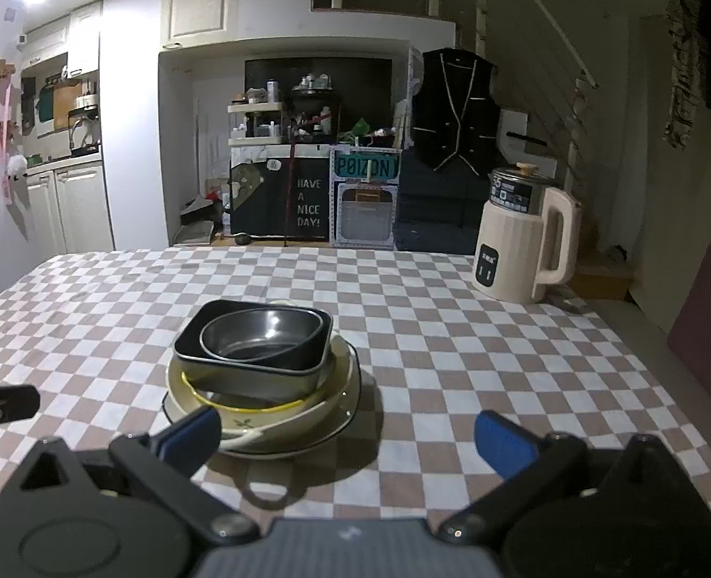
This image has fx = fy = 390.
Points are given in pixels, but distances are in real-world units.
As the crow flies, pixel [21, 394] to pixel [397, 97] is 2.60 metres.
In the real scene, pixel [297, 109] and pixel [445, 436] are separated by 2.27 metres, point to point.
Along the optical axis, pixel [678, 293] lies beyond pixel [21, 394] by 1.85 metres.
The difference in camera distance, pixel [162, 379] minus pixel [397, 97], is -1.92 metres.
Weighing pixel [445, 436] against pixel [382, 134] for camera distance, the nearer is pixel [445, 436].
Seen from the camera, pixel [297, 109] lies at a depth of 2.21 metres.
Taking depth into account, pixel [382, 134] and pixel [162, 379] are 2.07 metres apart.
